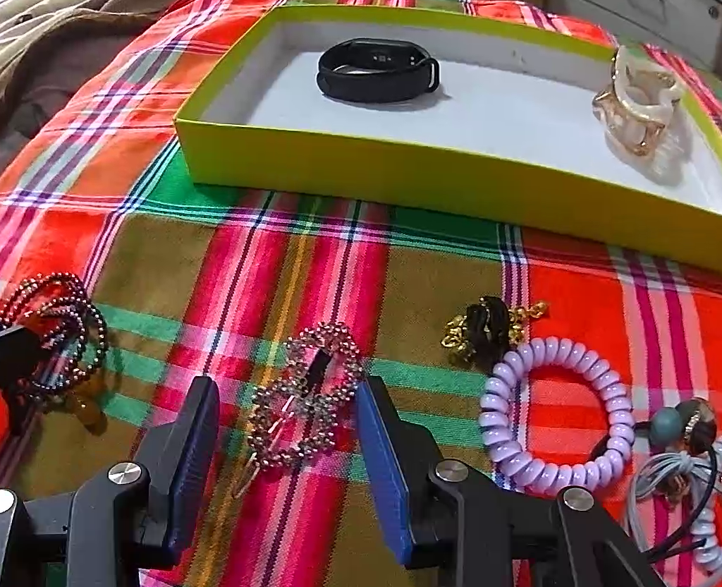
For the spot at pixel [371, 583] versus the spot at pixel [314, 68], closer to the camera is the spot at pixel [371, 583].
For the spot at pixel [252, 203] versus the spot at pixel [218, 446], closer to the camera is the spot at pixel [218, 446].
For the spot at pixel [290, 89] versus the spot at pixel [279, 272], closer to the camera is the spot at pixel [279, 272].
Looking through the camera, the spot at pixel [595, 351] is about 13.8 centimetres away.
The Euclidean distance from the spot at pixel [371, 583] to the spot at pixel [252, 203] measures 14.6 centimetres.
